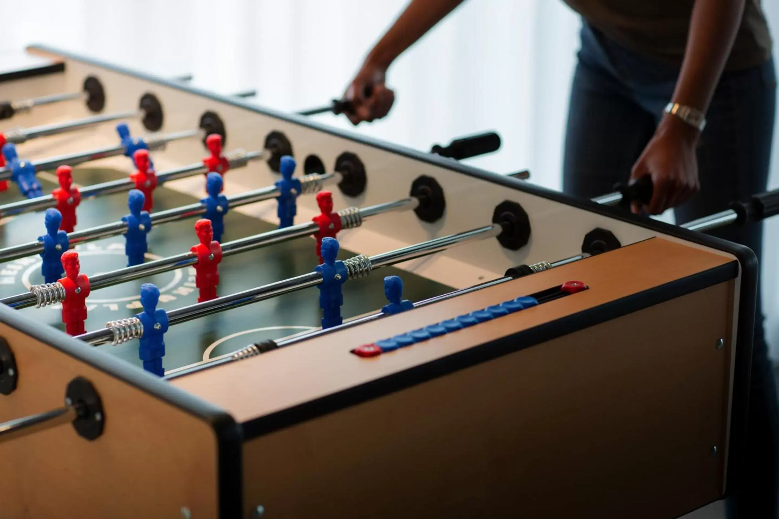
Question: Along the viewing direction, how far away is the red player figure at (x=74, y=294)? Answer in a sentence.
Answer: The camera is 2.25 metres from the red player figure at (x=74, y=294).

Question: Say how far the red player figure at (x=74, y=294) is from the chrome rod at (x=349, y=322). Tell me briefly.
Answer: About 0.42 metres, straight-line.

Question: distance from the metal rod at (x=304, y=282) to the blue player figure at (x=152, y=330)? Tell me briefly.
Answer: Just about 0.23 metres.

